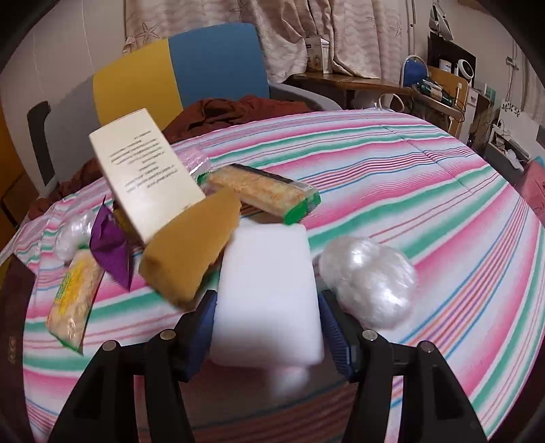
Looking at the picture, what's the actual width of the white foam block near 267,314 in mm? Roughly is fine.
Approximately 53mm.
